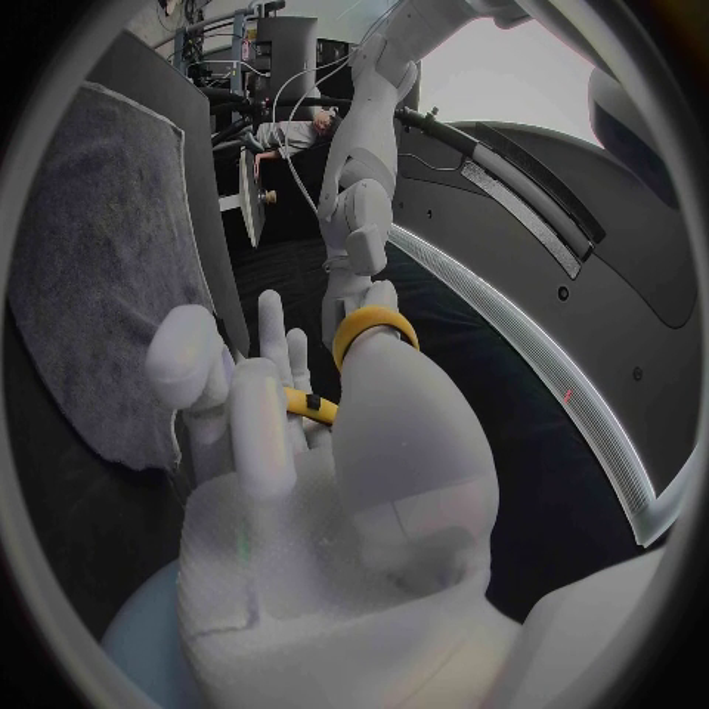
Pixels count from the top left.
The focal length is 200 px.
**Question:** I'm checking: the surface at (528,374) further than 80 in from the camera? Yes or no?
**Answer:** no

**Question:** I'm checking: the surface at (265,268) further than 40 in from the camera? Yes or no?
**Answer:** yes

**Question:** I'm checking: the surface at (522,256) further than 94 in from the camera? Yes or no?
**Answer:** no

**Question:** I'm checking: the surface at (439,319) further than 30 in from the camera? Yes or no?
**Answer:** yes

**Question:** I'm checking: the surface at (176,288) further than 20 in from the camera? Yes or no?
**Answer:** no

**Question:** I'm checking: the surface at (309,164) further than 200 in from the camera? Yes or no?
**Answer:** no

